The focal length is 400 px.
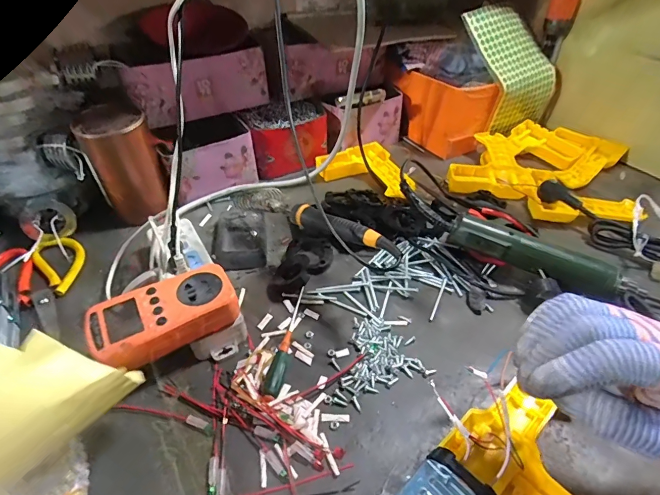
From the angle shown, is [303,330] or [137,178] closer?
[303,330]

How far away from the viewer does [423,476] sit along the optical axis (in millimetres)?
294

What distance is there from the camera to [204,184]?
0.58 metres

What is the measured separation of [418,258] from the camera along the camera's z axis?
513 mm

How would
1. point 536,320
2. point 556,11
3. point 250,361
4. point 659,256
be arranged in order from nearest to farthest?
point 536,320 < point 250,361 < point 659,256 < point 556,11

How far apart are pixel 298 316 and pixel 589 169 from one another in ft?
1.80

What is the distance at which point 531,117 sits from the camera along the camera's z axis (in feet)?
2.45

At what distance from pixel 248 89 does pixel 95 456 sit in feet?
1.69

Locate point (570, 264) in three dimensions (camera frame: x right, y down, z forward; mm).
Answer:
(273, 19, 455)

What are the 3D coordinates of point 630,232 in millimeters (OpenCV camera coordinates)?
(391, -19, 522)

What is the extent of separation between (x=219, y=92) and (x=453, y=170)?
37.8 centimetres

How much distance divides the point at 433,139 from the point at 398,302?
361 mm

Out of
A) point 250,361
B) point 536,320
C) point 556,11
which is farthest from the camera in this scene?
point 556,11

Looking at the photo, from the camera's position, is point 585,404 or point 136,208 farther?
point 136,208

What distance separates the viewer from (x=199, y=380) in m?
0.38

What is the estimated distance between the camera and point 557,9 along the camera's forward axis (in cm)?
71.1

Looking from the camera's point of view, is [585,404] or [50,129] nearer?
[585,404]

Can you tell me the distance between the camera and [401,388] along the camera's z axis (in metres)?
0.38

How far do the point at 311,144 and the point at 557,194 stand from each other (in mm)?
372

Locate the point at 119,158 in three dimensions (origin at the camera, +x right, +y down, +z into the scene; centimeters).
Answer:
(-26.9, -11.3, 51.1)

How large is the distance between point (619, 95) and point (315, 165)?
0.55m

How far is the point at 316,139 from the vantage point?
0.65 meters

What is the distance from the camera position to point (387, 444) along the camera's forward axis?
0.34 metres
